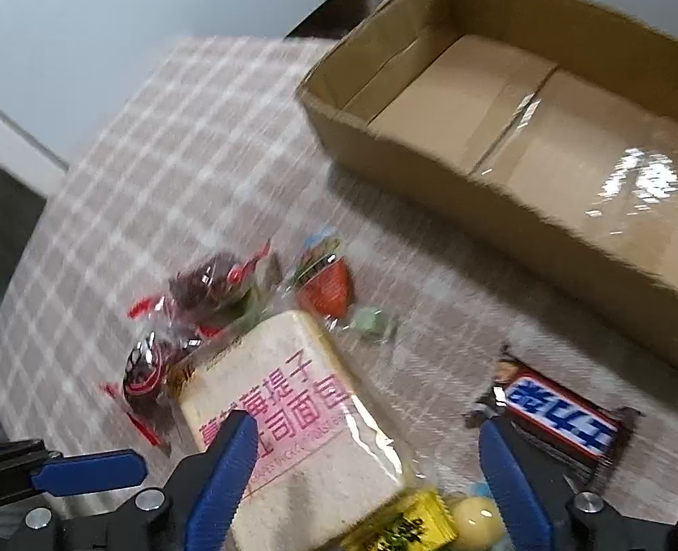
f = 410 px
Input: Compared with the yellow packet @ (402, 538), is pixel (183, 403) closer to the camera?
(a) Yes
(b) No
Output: b
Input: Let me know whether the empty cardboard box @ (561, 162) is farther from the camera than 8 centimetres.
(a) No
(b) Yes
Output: b
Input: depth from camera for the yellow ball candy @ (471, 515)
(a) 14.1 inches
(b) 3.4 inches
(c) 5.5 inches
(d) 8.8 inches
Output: c
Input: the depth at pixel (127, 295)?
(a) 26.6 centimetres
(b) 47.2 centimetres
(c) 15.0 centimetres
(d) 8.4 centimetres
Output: a
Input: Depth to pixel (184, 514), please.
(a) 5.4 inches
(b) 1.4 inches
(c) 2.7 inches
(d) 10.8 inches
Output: c
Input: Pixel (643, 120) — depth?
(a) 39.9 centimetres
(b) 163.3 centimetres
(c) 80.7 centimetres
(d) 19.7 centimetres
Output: d
